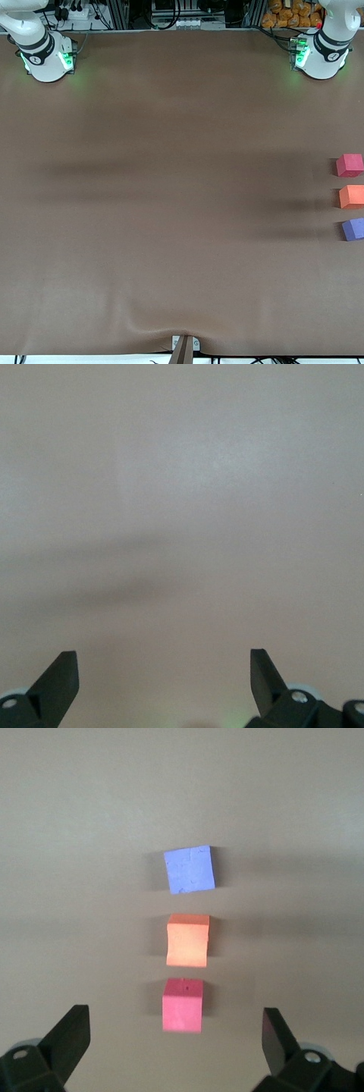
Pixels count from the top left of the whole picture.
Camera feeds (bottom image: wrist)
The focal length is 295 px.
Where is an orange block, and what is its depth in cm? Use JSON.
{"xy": [188, 940], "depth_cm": 42.0}
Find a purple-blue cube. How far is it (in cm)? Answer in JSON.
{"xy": [189, 869], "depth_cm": 39.5}
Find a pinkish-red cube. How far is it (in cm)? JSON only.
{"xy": [182, 1005], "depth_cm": 44.6}
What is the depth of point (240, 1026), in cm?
51.0
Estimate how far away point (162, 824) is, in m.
0.438
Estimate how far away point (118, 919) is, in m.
0.475
